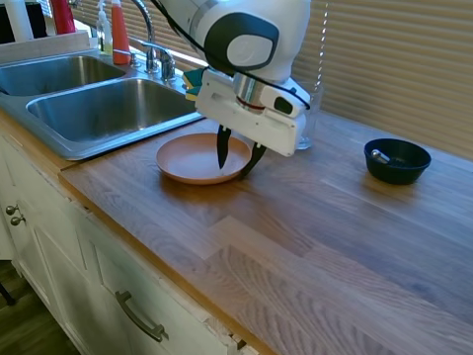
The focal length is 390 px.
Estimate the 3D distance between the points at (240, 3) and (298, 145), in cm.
24.7
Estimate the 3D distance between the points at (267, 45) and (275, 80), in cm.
7.6
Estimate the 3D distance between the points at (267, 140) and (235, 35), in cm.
21.5
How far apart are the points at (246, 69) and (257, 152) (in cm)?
19.0
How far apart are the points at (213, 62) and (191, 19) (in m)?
0.07
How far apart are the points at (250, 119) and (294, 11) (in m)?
0.19
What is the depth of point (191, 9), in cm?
53.6
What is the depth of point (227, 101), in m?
0.67
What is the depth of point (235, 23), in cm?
49.5
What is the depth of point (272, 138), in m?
0.66
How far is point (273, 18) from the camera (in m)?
0.53
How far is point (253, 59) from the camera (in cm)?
53.4
